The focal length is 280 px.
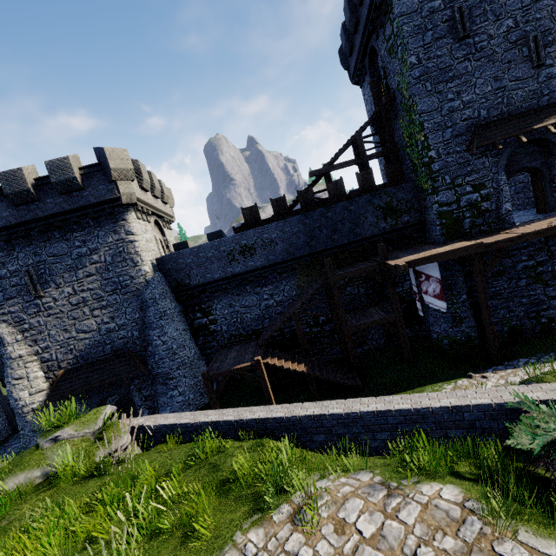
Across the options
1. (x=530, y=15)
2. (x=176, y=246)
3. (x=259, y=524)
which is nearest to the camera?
(x=259, y=524)

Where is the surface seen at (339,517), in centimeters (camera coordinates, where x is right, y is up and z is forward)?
(92, -358, 416)

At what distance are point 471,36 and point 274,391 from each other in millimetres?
21773

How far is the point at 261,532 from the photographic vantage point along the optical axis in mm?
4238

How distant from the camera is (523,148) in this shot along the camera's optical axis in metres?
15.4

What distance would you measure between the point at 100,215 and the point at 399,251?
1845 centimetres

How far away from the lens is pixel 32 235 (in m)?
16.5

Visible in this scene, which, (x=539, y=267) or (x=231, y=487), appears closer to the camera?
(x=231, y=487)

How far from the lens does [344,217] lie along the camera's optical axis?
1802cm

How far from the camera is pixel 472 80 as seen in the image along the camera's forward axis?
14.5m

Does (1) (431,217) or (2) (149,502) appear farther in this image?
(1) (431,217)

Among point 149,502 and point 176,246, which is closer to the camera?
point 149,502

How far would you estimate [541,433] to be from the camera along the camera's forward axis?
388 cm

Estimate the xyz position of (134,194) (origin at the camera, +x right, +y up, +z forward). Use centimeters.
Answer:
(-874, 510, 1691)

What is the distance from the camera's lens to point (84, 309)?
17.2 m

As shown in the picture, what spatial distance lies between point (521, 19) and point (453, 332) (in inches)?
633

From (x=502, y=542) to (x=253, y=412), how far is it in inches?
215

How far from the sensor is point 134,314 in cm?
1758

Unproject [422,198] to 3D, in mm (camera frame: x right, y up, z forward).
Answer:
(8902, 4892, 17109)

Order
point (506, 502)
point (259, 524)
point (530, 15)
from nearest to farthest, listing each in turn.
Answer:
point (506, 502), point (259, 524), point (530, 15)

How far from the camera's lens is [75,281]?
17.0 m

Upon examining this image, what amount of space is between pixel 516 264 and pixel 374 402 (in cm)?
1408

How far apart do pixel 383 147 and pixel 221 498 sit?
21.9 metres
